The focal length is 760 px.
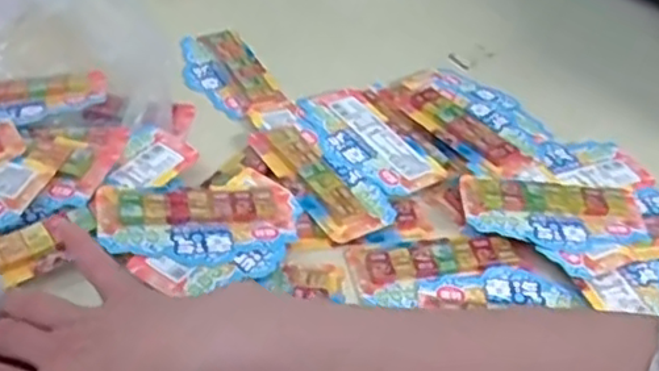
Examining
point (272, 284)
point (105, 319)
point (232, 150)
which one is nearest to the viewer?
point (105, 319)

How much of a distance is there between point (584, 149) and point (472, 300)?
0.216 metres

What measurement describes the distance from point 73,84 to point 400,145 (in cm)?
29.4

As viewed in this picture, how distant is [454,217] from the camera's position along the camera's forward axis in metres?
0.635

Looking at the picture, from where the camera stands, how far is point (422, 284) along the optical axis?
0.569 m

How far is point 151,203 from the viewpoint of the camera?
1.833ft

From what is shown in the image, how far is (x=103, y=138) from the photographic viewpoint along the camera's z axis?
0.625m

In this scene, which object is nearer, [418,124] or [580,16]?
[418,124]

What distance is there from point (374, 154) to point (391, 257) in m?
0.117

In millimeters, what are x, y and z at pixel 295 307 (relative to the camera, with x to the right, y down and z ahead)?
(-14, 49, 306)

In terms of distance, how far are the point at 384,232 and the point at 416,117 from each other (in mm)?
148

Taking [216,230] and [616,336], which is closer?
[616,336]

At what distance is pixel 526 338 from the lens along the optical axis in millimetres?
284

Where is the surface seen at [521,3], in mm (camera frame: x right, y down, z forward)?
(240, -228, 948)

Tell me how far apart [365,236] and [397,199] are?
50 millimetres

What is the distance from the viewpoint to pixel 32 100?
0.645m

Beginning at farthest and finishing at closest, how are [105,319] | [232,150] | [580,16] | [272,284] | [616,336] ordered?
[580,16] → [232,150] → [272,284] → [105,319] → [616,336]

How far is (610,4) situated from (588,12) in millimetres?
36

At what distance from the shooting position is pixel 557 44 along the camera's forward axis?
906 millimetres

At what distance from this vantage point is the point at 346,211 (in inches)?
23.62

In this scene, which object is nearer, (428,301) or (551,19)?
(428,301)

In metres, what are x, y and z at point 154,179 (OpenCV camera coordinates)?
(-0.140, -0.005, 0.605)

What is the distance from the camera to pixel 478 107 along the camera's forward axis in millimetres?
717
